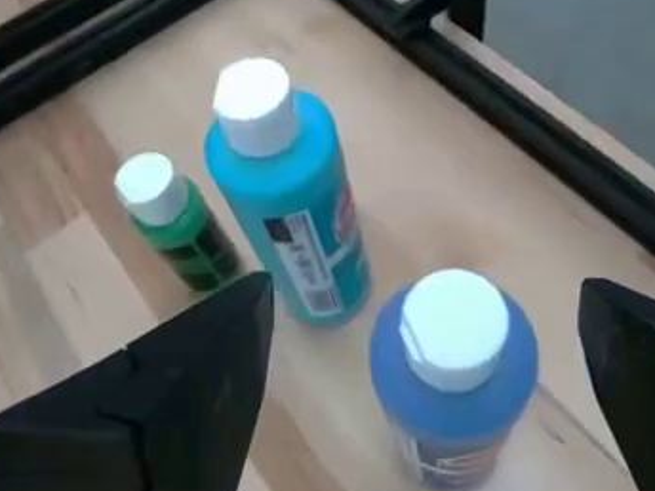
Using the camera on my hand, how far up or down is the blue bottle located at (452, 379) from where I point (cm)? A rough figure will do. Use signs: + is up. Answer: -5
How far should I advance the hand so its fingertips are level with the blue bottle located at (452, 379) (cm)? A rough figure will do. Answer: 4
how far is the blue bottle located at (452, 379) off the gripper centerline, left or right (cm)? A rough figure will do. Count right as positive. Answer: 1
